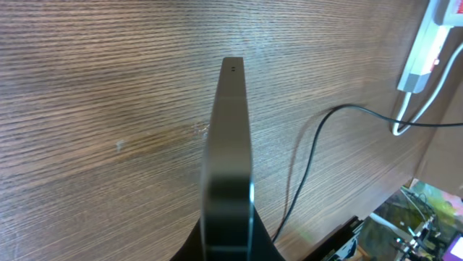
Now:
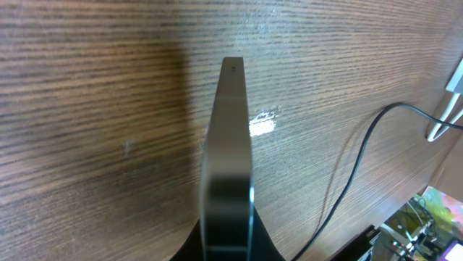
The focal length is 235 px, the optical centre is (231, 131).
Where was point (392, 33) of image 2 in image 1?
[322, 51]
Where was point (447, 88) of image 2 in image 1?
[398, 88]
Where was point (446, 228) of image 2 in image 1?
[449, 222]
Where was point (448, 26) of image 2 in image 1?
[379, 39]
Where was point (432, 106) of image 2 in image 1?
[388, 105]
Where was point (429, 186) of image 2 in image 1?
[415, 178]
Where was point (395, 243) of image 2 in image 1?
[398, 239]
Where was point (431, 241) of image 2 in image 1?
[435, 236]
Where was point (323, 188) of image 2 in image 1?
[288, 179]
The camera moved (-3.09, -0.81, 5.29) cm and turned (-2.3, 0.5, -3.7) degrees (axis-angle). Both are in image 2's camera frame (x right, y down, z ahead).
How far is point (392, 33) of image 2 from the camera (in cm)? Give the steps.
In image 1: (322, 51)
Lens distortion: small
Without the rotation = (322, 51) rotated by (2.3, -0.5, 3.7) degrees = (326, 47)
Disparity in x = 326 - 392 = -66 px
Pixels from centre = 326 - 231 = 95 px
Depth = (focal length * move right - pixels from centre * move ahead) / disparity = (235 * (-3.09) - 95 * 5.29) / (-66) = (-726.15 - 502.55) / (-66) = -1228.7 / (-66) = 18.6 cm
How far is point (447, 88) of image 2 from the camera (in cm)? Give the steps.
In image 1: (398, 88)
Lens distortion: small
Without the rotation = (398, 88) rotated by (2.3, -0.5, 3.7) degrees = (399, 89)
Disparity in x = 399 - 447 = -48 px
Pixels from centre = 399 - 231 = 168 px
Depth = (focal length * move right - pixels from centre * move ahead) / disparity = (235 * (-3.09) - 168 * 5.29) / (-48) = (-726.15 - 888.72) / (-48) = -1614.87 / (-48) = 33.6 cm
